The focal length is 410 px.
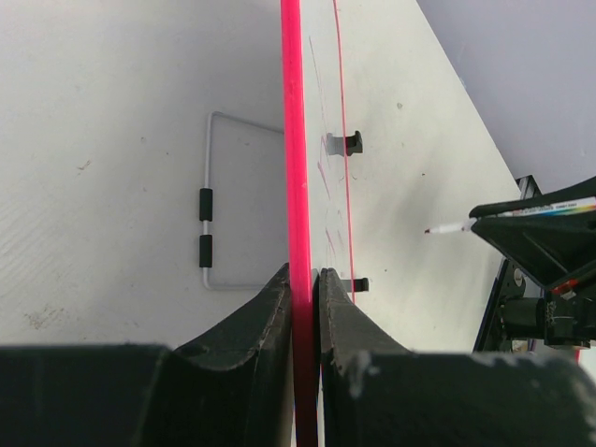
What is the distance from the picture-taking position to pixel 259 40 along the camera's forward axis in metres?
0.397

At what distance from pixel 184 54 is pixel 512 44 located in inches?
20.69

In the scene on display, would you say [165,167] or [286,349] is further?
[165,167]

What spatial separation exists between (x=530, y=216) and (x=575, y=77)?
450 millimetres

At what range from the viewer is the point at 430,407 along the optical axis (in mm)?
30

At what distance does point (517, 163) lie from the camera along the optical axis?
747 mm

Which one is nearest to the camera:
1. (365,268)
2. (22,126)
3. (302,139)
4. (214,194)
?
(302,139)

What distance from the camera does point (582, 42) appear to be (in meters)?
0.562

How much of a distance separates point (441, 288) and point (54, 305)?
43.9 cm

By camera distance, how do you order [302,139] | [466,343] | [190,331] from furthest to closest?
1. [466,343]
2. [190,331]
3. [302,139]

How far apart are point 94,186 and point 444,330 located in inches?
17.46

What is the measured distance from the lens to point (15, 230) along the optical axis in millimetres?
256

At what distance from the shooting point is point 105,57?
30.4cm

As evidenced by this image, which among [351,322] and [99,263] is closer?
[351,322]

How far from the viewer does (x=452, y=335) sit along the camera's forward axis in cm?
53.2

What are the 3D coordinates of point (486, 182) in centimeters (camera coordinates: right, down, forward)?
(31.4, -6.8, 65.7)

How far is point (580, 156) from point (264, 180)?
2.006 feet

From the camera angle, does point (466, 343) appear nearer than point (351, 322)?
No

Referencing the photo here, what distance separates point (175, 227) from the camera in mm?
318

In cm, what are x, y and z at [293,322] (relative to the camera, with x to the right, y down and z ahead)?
(-0.1, 2.6, 10.5)

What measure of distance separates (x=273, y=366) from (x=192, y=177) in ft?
0.906

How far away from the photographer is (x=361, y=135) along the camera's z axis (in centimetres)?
47.3

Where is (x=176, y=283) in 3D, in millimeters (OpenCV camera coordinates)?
(-91, 46, 312)
